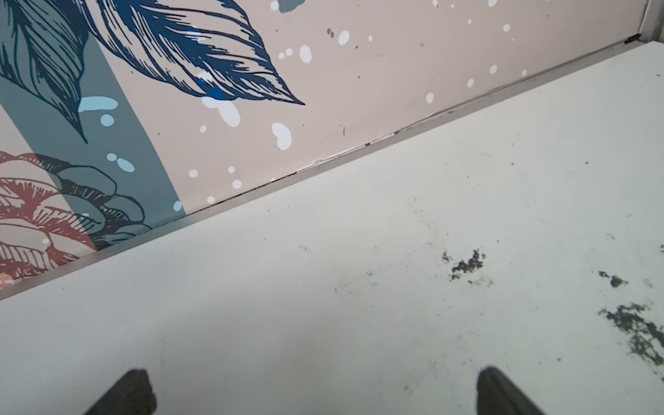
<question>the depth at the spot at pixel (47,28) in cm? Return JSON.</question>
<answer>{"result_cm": 25.9}</answer>
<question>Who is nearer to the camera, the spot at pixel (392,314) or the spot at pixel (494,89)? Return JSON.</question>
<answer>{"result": "spot at pixel (392,314)"}</answer>
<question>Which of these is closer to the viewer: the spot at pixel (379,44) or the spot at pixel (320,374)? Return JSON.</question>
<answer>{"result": "spot at pixel (320,374)"}</answer>
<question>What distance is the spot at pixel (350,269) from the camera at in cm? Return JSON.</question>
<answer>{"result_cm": 27.5}</answer>
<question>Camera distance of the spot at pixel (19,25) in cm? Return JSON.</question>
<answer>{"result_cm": 25.2}</answer>
